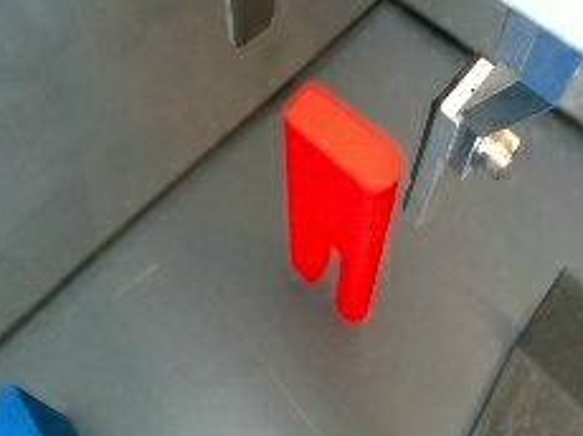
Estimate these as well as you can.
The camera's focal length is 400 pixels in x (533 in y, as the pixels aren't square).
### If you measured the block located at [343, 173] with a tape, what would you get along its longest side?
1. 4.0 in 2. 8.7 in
1. 4.0 in

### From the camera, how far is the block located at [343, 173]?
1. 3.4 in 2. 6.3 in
2. 6.3 in

